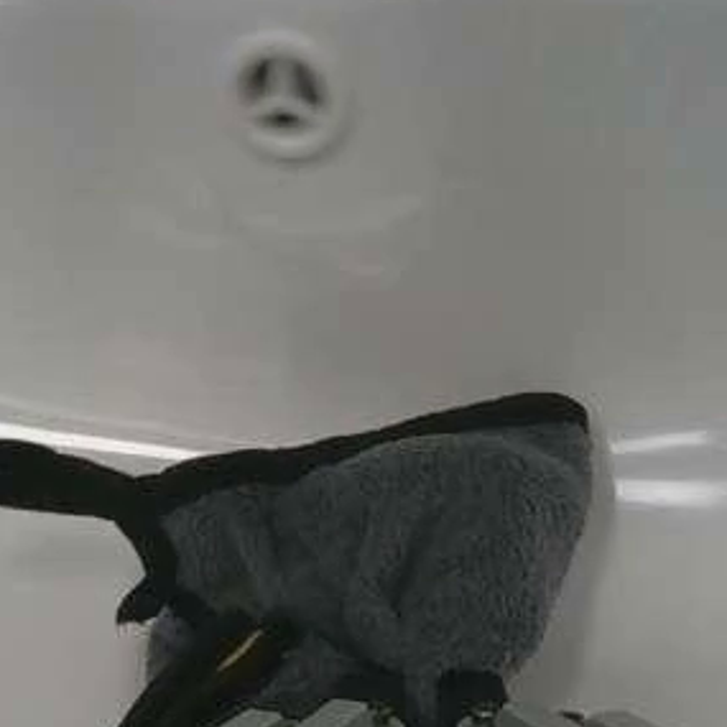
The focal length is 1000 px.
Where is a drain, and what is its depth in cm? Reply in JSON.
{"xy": [286, 90], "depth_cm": 22.5}
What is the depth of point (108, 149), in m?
0.245
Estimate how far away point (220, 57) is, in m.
0.225
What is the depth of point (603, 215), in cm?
22.2
